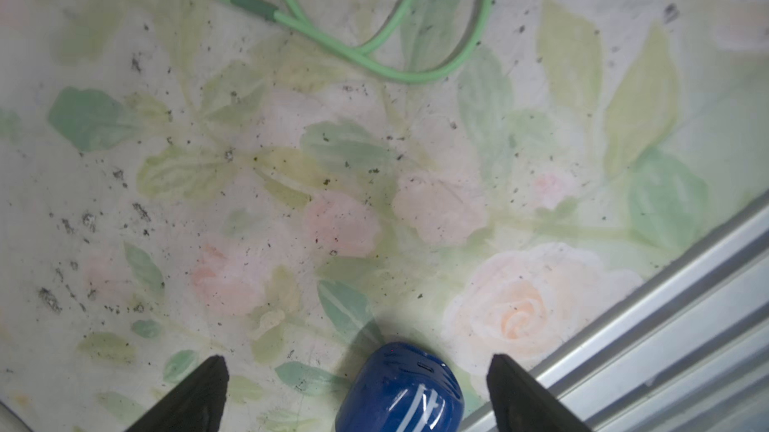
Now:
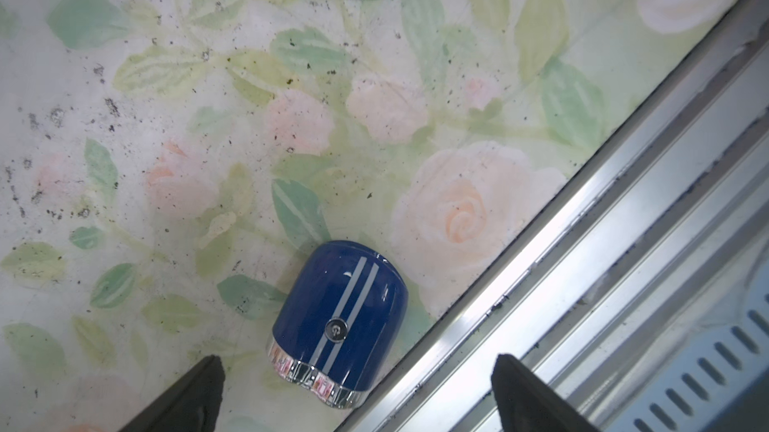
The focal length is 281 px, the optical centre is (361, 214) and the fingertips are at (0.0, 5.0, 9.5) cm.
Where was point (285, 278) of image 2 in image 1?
[338, 366]
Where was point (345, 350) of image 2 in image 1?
out of view
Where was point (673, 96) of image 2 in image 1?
out of view
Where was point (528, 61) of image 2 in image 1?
[616, 152]
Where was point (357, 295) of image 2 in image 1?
[417, 420]
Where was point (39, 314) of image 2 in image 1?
[122, 386]
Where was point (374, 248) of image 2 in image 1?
[425, 343]
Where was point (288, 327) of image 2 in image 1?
[350, 431]
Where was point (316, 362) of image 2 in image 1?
out of view
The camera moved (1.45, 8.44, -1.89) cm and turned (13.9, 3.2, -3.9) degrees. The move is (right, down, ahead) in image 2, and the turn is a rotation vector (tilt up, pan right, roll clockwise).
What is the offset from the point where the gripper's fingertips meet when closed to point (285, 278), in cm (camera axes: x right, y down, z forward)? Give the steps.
Match in image 1: (338, 366)
Lens distortion: small
Without the rotation = (338, 366) rotated by (-13.9, -3.2, 3.9) degrees = (301, 468)
Disparity in y = 468 - 278 = 190 px
Pixels from centre = 468 - 214 = 254 px
Depth = (focal length · move down - pixels from centre · move ahead) / disparity = (281 · 8.44 - 254 · (-1.89)) / 190 = (2371.64 - (-480.06)) / 190 = 2851.7 / 190 = 15.0 cm
Right of the camera ≈ -4.0 cm
Down from the camera ≈ 3.2 cm
Offset = (right, down, depth) - fingertips = (-4.0, 3.2, 15.0) - (0.0, 5.0, 9.5) = (-4.0, -1.8, 5.5) cm
If I closed now, would that point be between the fingertips? no
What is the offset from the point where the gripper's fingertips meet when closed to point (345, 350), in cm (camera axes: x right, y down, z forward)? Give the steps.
Match in image 1: out of view, so can't triangulate
Estimated depth ≈ 12.1 cm
Right of the camera ≈ -0.7 cm
Down from the camera ≈ 5.5 cm
Offset = (right, down, depth) - fingertips = (-0.7, 5.5, 12.1) - (0.0, 5.0, 9.5) = (-0.7, 0.5, 2.6) cm
If I closed now, would that point be between the fingertips? no
